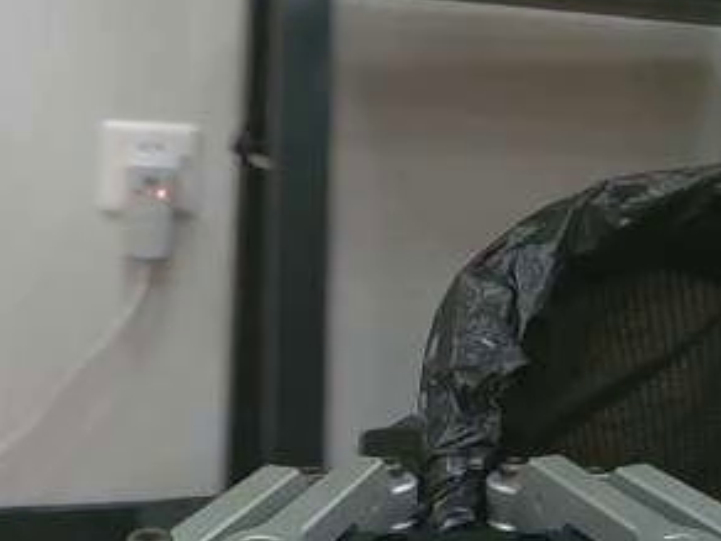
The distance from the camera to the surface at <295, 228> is 656mm.
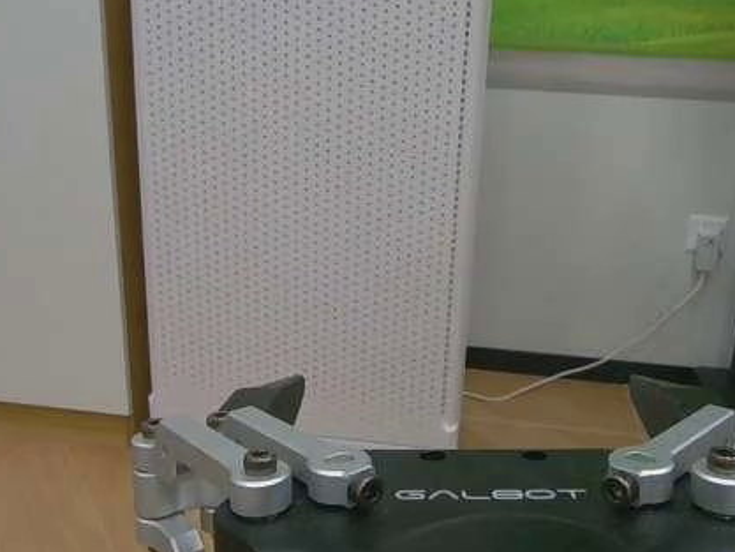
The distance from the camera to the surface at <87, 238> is 1272mm.
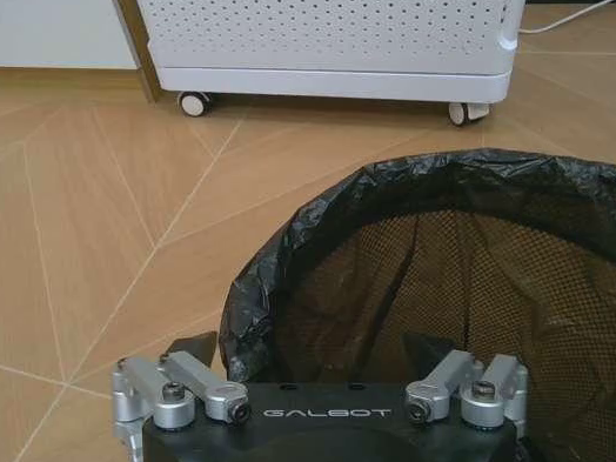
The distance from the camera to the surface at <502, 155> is 256mm.
